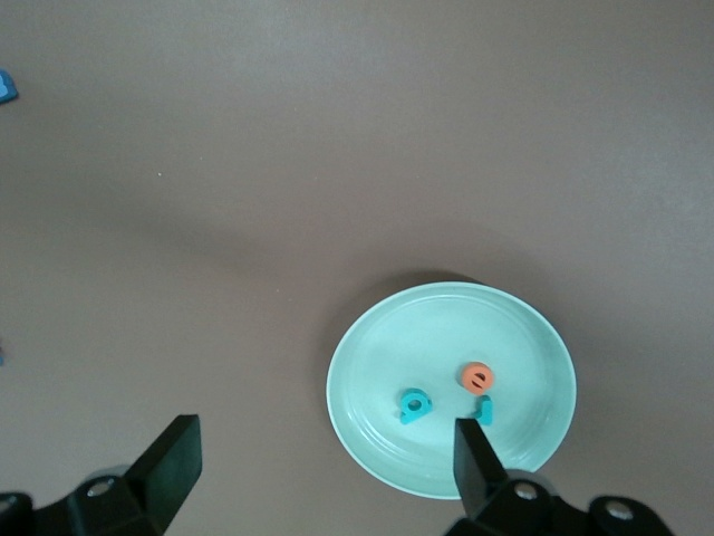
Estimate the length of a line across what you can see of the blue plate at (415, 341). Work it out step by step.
Physical size ≈ 19.7 cm
Edges: (334, 429), (565, 345)
Size in the image = √((565 - 334)² + (429 - 345)²) = 246 px
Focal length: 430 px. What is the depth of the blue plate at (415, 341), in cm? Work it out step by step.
Distance = focal length × physical size / size in the image = 430 × 19.7 / 246 = 34.4 cm
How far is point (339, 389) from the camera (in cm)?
36.5
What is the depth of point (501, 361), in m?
0.36
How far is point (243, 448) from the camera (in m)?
0.41
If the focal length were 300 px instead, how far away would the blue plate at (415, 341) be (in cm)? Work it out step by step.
Distance = focal length × physical size / size in the image = 300 × 19.7 / 246 = 24.0 cm
